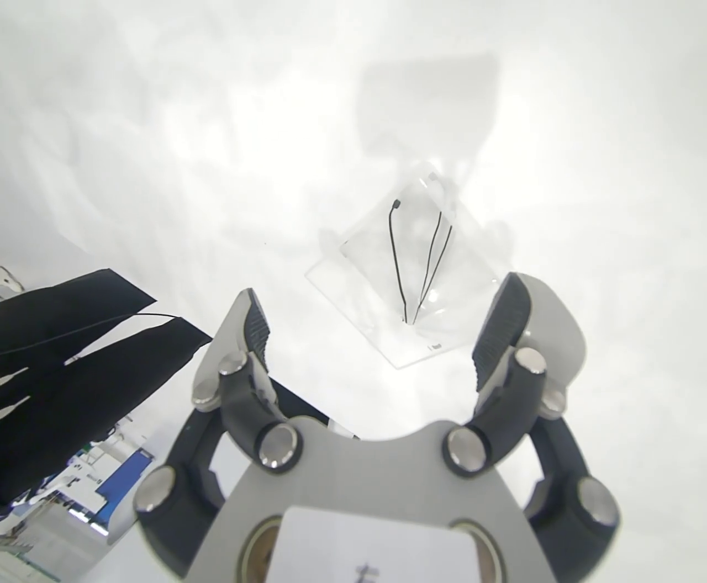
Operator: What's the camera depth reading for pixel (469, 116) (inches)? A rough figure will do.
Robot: Pixel (469, 116) sits about 5 in away.
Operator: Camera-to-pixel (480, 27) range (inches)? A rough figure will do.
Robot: It's about 4 in away.
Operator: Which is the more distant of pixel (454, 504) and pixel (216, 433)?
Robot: Pixel (216, 433) is further away.
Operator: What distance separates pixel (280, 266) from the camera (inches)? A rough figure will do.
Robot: Looks like 8 in.
